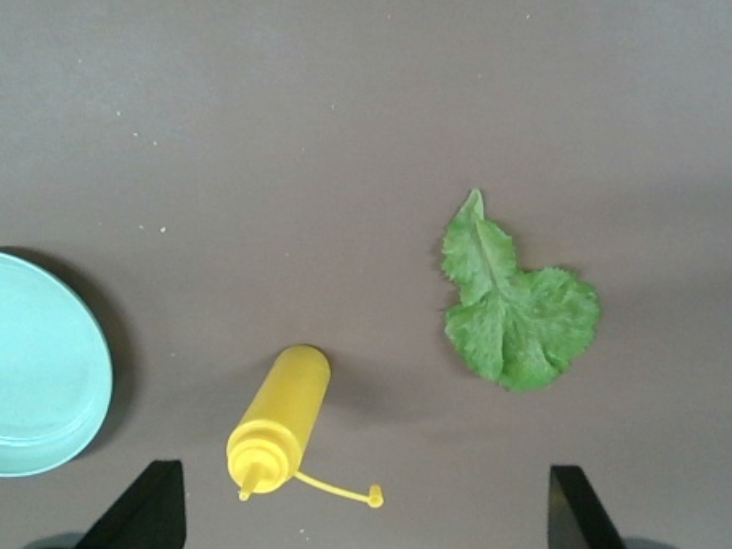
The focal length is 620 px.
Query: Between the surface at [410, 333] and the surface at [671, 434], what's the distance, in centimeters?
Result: roughly 24.7 centimeters
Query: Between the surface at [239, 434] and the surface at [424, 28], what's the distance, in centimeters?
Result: roughly 31.5 centimeters
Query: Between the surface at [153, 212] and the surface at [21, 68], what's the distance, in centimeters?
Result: roughly 14.4 centimeters
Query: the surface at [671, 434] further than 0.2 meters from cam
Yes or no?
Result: yes
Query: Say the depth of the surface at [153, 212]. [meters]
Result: roughly 0.508 meters
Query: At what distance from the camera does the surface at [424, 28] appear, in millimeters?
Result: roughly 455 millimeters
